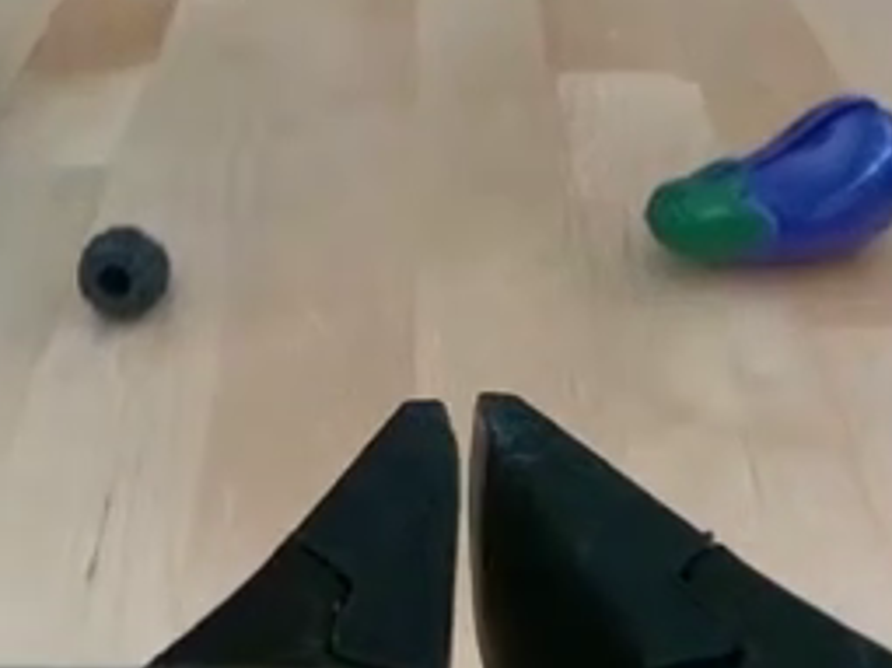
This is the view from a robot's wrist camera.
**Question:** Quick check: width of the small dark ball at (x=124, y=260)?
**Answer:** 2.2 centimetres

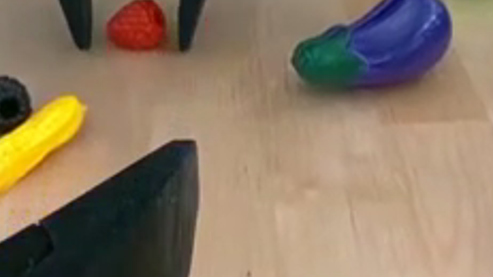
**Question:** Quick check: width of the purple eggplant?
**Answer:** 3.1 centimetres

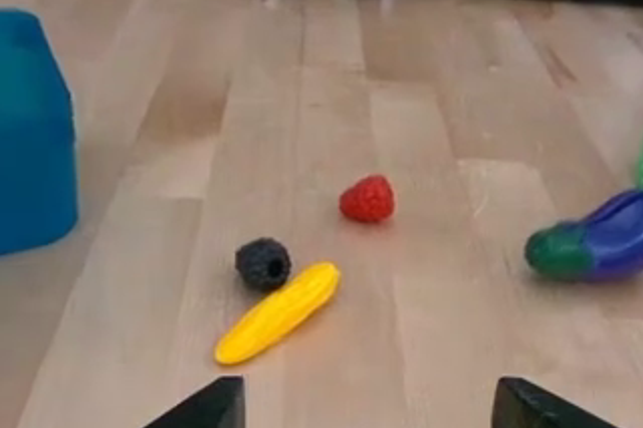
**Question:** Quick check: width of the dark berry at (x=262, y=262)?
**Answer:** 2.2 centimetres

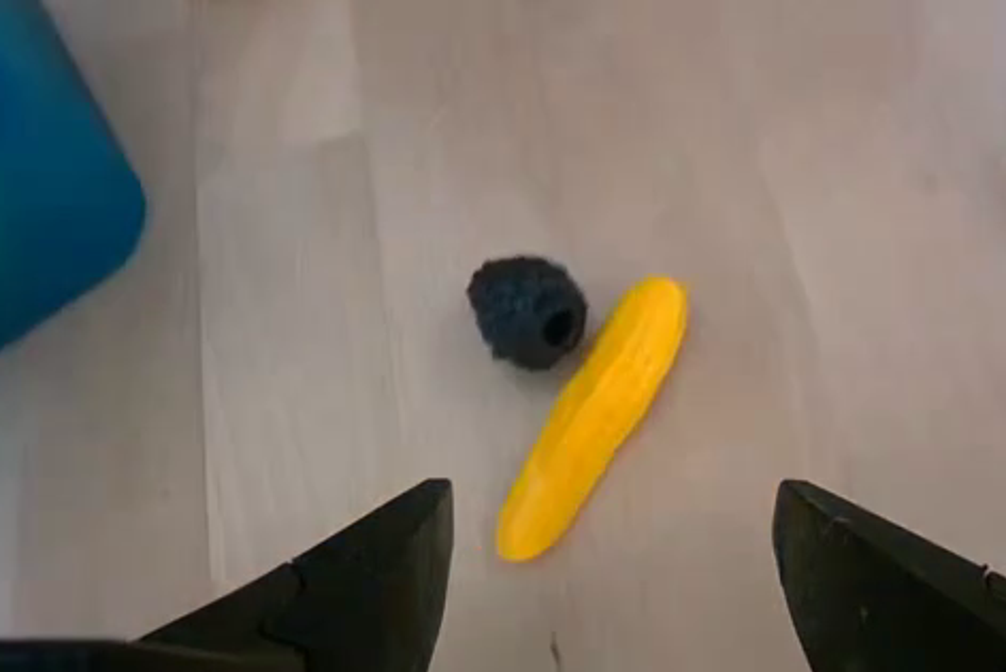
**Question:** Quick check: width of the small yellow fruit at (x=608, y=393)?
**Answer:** 1.5 centimetres

